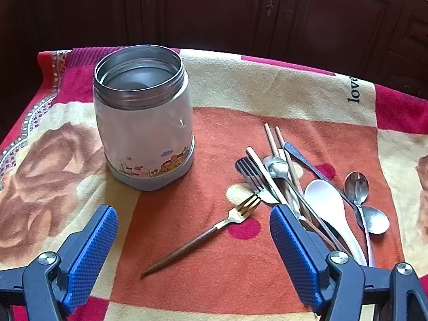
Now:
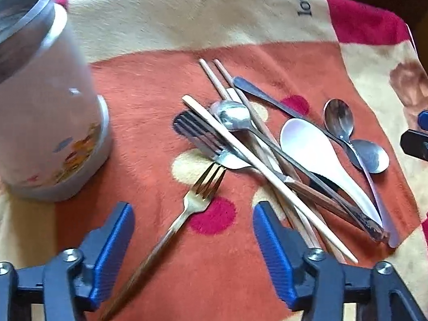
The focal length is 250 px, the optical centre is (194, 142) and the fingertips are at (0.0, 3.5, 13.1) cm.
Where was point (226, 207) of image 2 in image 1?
[254, 225]
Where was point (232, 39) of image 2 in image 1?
[291, 113]
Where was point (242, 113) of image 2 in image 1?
[284, 167]
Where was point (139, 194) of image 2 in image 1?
[200, 201]
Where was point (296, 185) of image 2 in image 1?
[308, 224]
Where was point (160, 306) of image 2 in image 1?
[189, 275]
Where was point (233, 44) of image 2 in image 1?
[291, 117]
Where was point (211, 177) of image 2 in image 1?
[250, 203]
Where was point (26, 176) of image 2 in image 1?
[134, 165]
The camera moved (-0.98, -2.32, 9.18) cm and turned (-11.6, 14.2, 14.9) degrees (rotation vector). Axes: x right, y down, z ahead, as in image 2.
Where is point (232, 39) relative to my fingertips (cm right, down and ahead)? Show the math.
Same point in image 1: (291, 113)
Lens distortion: too large to triangulate
Estimated depth ~ 25.8 cm
Right of the camera ~ 4.3 cm
Down from the camera ~ -11.4 cm
From the fingertips = (right, down, depth) - fingertips = (4.3, -11.4, 25.8) - (0.0, 3.5, 13.1) = (4.3, -14.9, 12.7) cm
Between the fingers? no
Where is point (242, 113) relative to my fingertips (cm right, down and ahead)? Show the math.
Same point in image 1: (284, 167)
Lens distortion: too large to triangulate
Estimated depth ~ 20.8 cm
Right of the camera = (x - centre x) * depth / focal length = (242 - 194) * 20.8 / 250 = 4.0 cm
Down from the camera = (y - centre y) * depth / focal length = (113 - 142) * 20.8 / 250 = -2.4 cm
From the fingertips = (right, down, depth) - fingertips = (4.0, -2.4, 20.8) - (0.0, 3.5, 13.1) = (4.0, -5.9, 7.7) cm
Between the fingers? no
